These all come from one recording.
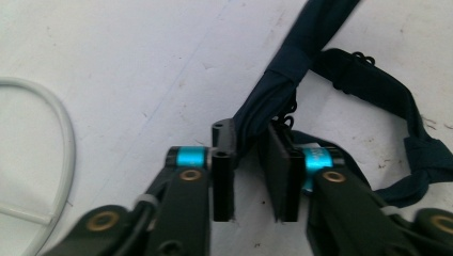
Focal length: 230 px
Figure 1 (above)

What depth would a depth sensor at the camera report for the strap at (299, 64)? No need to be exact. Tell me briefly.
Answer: Roughly 9 centimetres from the viewpoint.
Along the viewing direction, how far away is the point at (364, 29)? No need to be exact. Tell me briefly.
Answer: 14 centimetres, roughly.
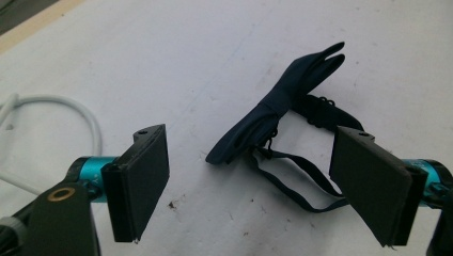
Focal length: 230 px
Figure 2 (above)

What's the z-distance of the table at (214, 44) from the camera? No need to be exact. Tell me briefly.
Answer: Approximately 23 centimetres.
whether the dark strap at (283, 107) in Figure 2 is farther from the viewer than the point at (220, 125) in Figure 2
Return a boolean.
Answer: False
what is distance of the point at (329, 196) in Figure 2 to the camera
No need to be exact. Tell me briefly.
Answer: About 15 centimetres.
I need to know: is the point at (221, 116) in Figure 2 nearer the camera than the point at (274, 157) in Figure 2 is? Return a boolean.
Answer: False
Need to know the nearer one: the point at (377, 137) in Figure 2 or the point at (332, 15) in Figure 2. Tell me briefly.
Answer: The point at (377, 137) in Figure 2, it seems.
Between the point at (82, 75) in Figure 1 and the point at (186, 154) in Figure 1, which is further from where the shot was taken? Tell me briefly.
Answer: That's the point at (82, 75) in Figure 1.
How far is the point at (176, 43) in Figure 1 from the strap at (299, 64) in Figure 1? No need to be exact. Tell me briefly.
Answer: The distance is about 9 centimetres.
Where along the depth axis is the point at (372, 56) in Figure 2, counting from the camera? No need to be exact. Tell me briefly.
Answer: Roughly 21 centimetres from the viewpoint.
